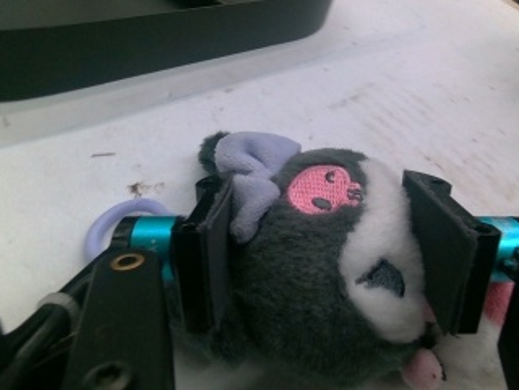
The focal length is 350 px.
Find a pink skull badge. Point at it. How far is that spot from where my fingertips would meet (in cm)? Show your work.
Where the fingertips would meet: at (319, 214), depth ≈ 11.2 cm
Pink skull badge: at (323, 190), depth ≈ 9.5 cm
Ahead = object depth - fingertip depth = 9.5 - 11.2 = -1.7 cm
Right of the fingertips ≈ 0.0 cm
Down from the fingertips ≈ -0.7 cm
Distance = √(ahead² + right² + down²) = √((-1.7)² + 0.0² + (-0.7)²) = 1.8 cm
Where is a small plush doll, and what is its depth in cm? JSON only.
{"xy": [328, 314], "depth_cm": 8.1}
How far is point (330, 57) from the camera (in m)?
0.226
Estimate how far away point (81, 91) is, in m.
0.149
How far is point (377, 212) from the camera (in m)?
0.092
